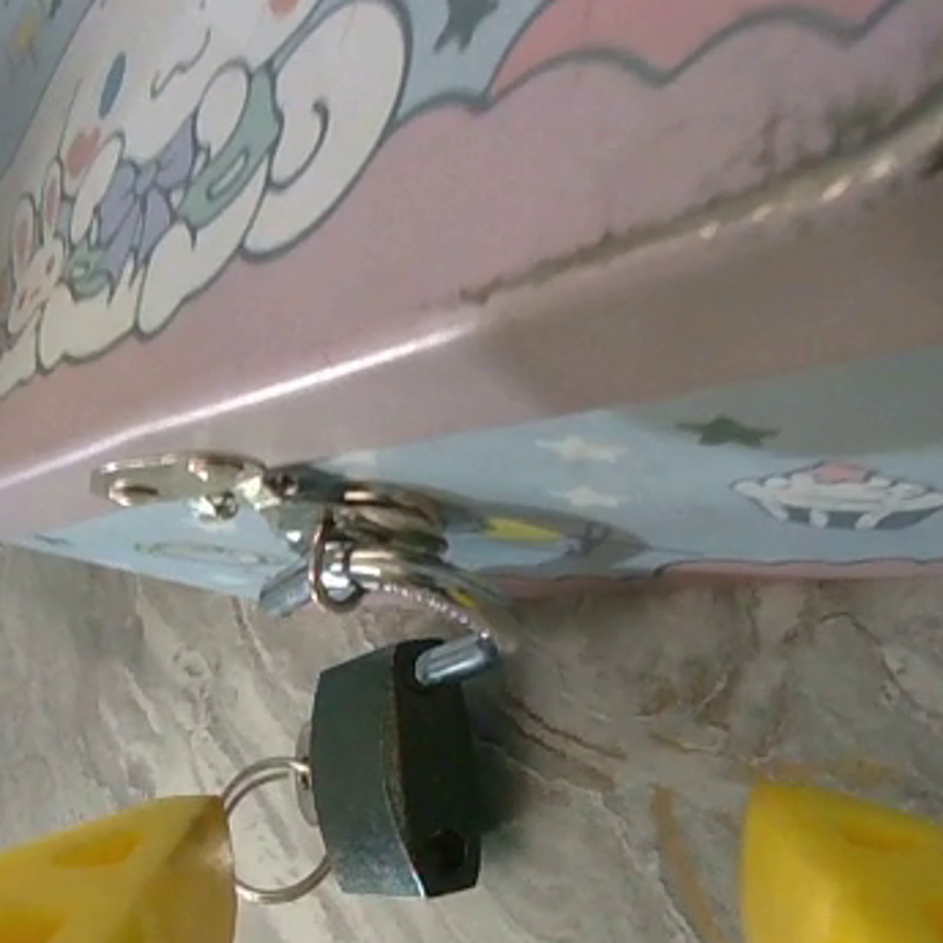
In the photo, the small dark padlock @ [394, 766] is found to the left of the gripper.
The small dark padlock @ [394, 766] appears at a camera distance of 5.2 inches.
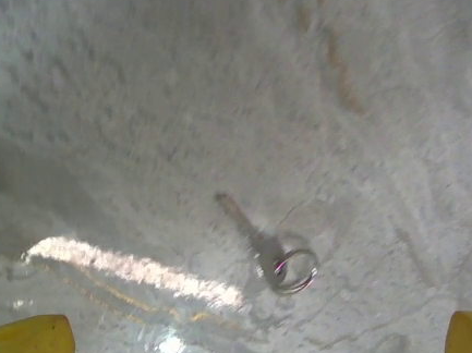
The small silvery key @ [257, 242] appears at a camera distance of 6.1 inches.
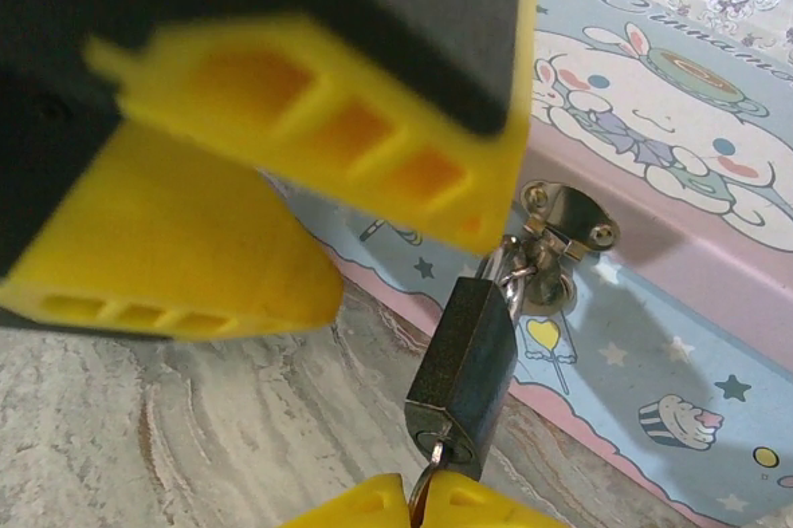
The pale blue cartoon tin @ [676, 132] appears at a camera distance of 4.9 inches.
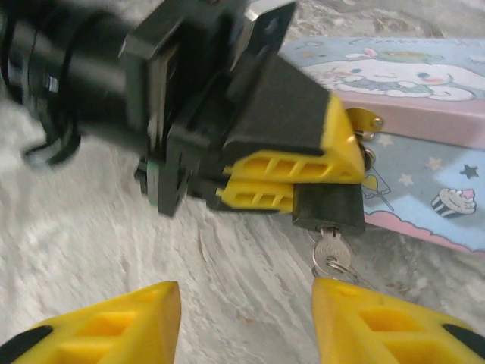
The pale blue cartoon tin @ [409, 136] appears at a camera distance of 5.3 inches.
